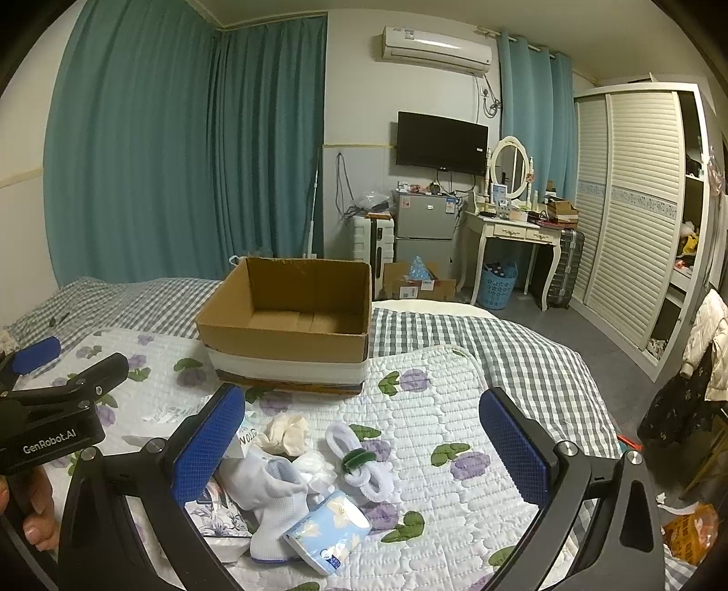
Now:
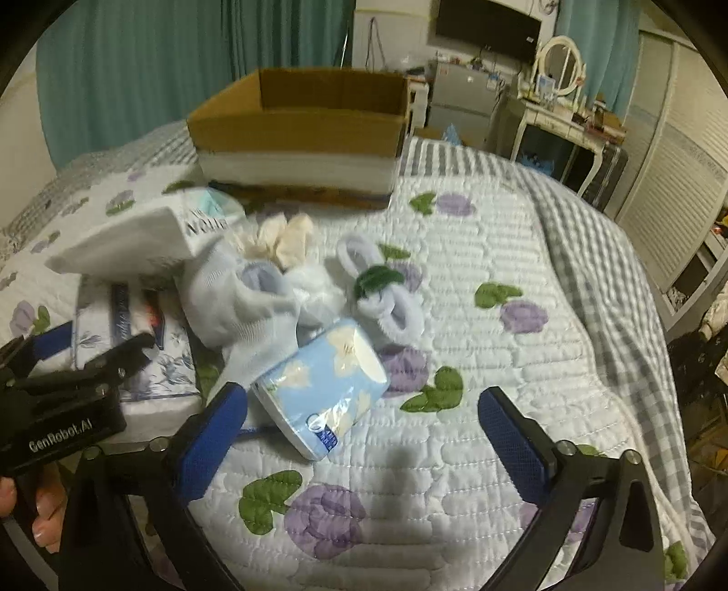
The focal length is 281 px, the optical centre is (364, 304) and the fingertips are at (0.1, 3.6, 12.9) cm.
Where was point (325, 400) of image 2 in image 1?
[330, 541]
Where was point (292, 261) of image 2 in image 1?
[296, 451]
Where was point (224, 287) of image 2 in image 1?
[257, 476]
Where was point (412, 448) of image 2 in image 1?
[390, 564]
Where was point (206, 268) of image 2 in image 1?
[243, 463]
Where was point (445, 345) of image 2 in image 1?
[409, 497]
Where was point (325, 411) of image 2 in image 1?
[330, 547]
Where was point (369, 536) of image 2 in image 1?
out of view
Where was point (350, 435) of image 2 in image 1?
[348, 559]
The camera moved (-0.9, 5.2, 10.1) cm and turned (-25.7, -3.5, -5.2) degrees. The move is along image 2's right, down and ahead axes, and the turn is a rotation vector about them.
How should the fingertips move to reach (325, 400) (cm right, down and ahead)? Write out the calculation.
Same point in image 1: (330, 541)
Lens distortion: too large to triangulate
Estimated depth ~ 14.0 cm
Right of the camera ~ -2.0 cm
Down from the camera ~ 5.0 cm
Offset = (right, down, depth) - fingertips = (-2.0, 5.0, 14.0) - (0.1, 3.6, 12.9) = (-2.1, 1.4, 1.1) cm
If I closed now, would that point be between the fingertips? maybe
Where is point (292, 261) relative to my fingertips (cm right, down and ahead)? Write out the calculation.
Same point in image 1: (296, 451)
Lens distortion: too large to triangulate
Estimated depth ~ 20.6 cm
Right of the camera ~ -5.4 cm
Down from the camera ~ -3.3 cm
Offset = (right, down, depth) - fingertips = (-5.4, -3.3, 20.6) - (0.1, 3.6, 12.9) = (-5.5, -6.9, 7.7) cm
If I closed now, would that point be between the fingertips? no
